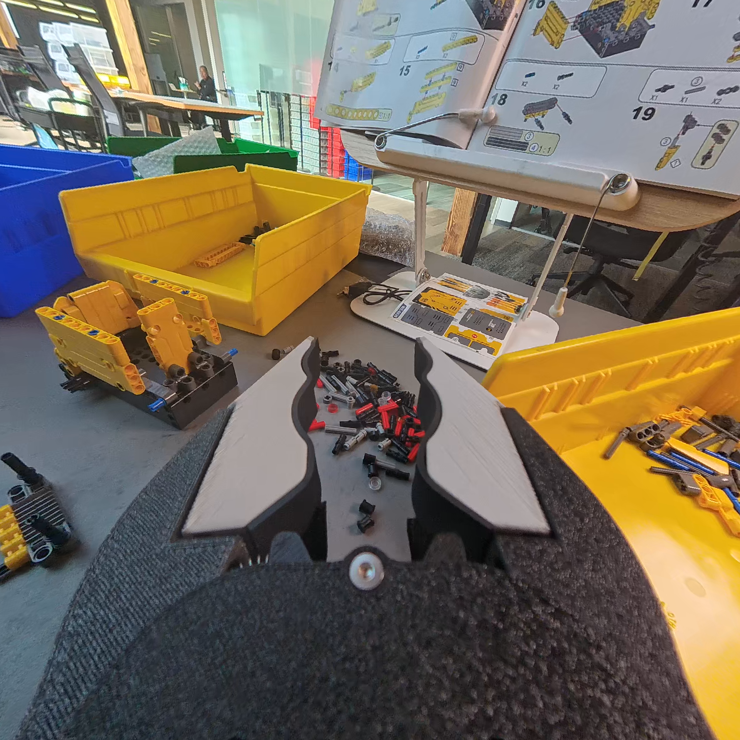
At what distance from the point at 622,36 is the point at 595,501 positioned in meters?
0.301

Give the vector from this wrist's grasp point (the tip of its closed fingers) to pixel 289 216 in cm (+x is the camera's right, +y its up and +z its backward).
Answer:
(-13.2, 23.7, -35.5)

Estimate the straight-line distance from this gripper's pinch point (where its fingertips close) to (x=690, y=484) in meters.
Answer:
0.241

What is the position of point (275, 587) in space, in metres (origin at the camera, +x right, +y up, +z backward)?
(-0.015, -0.035, -0.049)

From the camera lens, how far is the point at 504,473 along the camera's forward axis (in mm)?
73

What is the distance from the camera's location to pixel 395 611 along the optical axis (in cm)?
4.7

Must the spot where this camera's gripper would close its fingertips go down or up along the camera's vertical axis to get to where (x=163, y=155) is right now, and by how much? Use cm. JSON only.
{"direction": "up", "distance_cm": 31.8}

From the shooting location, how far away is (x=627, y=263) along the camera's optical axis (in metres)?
1.787

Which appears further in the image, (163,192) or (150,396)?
(163,192)

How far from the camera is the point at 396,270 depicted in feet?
1.579

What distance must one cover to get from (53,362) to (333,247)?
299mm

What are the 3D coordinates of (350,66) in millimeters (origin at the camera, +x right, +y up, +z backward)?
(-19, 287, -294)

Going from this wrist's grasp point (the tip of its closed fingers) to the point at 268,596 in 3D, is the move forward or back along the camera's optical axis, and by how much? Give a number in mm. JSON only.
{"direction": "back", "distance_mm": 104}

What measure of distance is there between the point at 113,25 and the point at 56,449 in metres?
6.314

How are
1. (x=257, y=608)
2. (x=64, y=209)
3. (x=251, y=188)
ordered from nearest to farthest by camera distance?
(x=257, y=608)
(x=64, y=209)
(x=251, y=188)

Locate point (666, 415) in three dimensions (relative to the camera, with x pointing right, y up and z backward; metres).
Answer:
(0.254, -0.039, -0.266)

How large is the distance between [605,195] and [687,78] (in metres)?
0.072

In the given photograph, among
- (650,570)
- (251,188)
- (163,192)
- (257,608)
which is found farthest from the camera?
(251,188)

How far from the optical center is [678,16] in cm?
18.8

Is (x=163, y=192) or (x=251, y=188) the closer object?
(x=163, y=192)

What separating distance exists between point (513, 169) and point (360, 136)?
0.535 feet

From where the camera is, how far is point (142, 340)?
25.4 cm

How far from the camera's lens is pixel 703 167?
18.7 centimetres

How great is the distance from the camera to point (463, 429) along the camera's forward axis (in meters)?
0.085

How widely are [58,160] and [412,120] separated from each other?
515 millimetres

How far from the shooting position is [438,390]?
0.100 meters
